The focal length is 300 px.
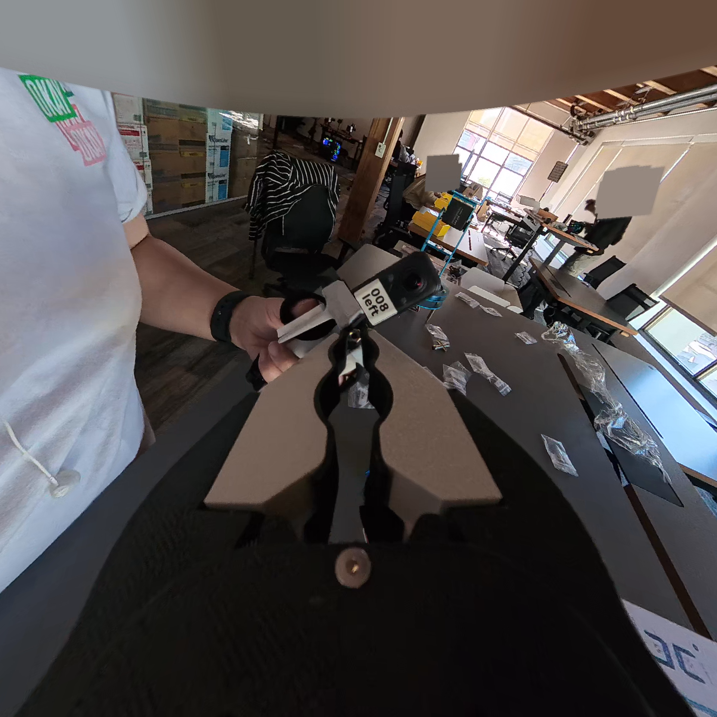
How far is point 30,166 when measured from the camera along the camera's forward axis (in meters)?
0.163

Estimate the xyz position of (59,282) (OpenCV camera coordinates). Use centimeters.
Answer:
(-18.1, -4.6, 18.3)

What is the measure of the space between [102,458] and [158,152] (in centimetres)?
319.9

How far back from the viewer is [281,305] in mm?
243

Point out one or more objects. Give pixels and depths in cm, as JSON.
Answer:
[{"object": "booklet", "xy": [679, 651], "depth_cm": 29.4}]

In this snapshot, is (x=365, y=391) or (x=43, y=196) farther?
(x=365, y=391)

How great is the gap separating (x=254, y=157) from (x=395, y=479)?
456.8cm

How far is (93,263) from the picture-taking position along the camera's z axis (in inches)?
7.96

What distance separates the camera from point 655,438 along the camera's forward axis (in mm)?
608

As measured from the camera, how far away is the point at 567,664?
1.59 inches

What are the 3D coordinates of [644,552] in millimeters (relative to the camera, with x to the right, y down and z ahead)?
(357, 242, 376)

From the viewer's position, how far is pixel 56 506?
0.198m

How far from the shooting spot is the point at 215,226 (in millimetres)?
2934

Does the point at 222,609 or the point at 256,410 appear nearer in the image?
the point at 222,609

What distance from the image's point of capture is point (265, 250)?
1.926 metres

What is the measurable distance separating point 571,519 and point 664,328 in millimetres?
5824

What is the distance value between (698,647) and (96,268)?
0.640 m

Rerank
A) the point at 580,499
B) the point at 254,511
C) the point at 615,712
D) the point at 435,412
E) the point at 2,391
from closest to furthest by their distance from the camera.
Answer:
the point at 615,712 < the point at 254,511 < the point at 435,412 < the point at 2,391 < the point at 580,499
